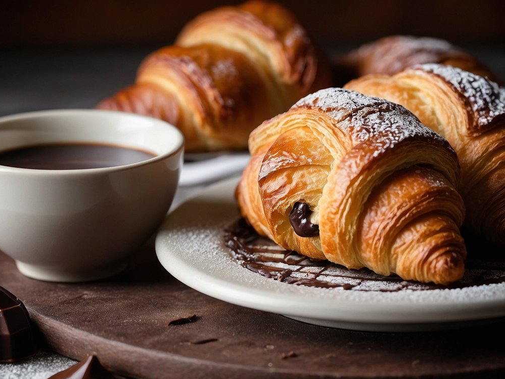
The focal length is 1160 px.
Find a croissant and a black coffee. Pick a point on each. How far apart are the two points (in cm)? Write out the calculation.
Croissant: at (357, 186), depth ≈ 48.1 cm
Black coffee: at (69, 156), depth ≈ 56.6 cm
Difference in the image plane ≈ 13.0 cm
Depth difference = 56.6 - 48.1 = 8.5 cm
Total distance = sqrt(difference in the image plane^2 + depth difference^2) = sqrt(13.0^2 + 8.5^2) = 15.5 cm
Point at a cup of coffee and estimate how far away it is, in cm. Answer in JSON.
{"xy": [69, 187], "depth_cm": 50.8}
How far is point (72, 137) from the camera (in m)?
0.587
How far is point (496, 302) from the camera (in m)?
0.453
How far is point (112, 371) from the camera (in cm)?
48.0
